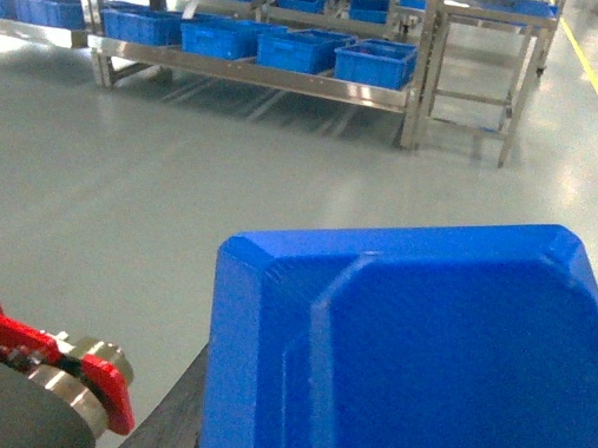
Straight-line distance, the spot at (282,274) to the spot at (5,349)? I need it in millimeters.
I'd say 493 mm.
Which sits further from the lens, the spot at (263,53) or the spot at (14,371)?
The spot at (263,53) is farther.
Can you tell if the spot at (282,274) is closer to the camera than the spot at (5,349)?
Yes.
What's the depth to the spot at (100,394)? I need it in millimeters.
About 431 mm from the camera.
Can you tell me which is farther away, the spot at (391,70) or the spot at (10,364)?
Probably the spot at (391,70).
